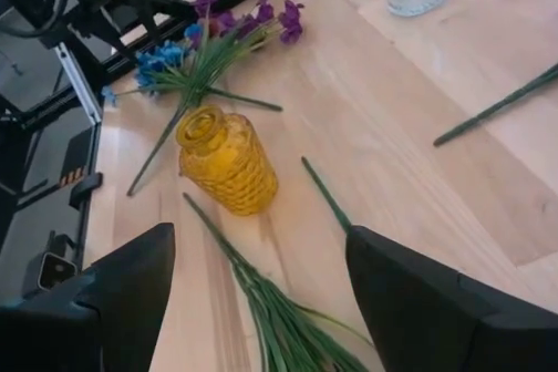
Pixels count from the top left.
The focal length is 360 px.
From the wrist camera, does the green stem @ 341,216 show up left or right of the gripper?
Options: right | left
right
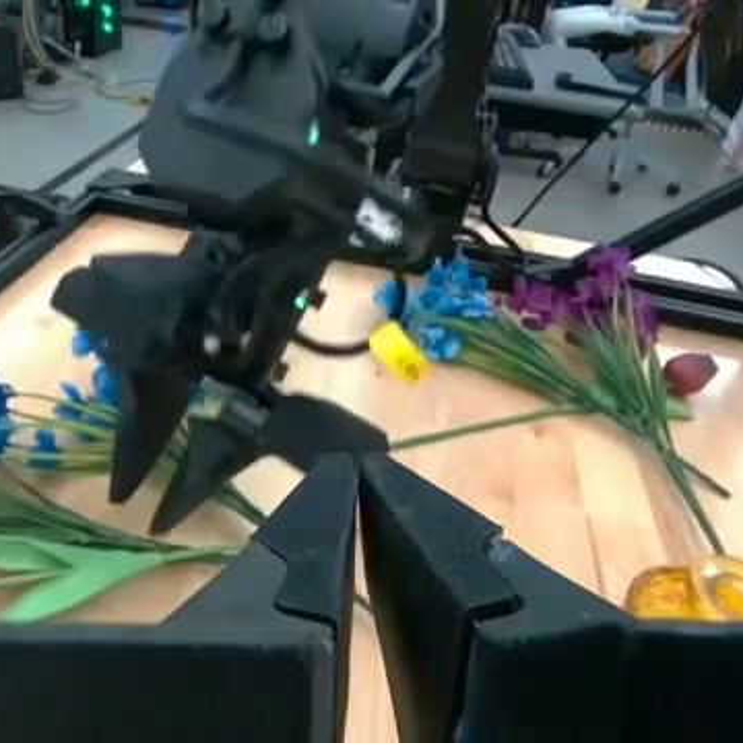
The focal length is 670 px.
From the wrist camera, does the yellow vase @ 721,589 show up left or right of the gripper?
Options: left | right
right
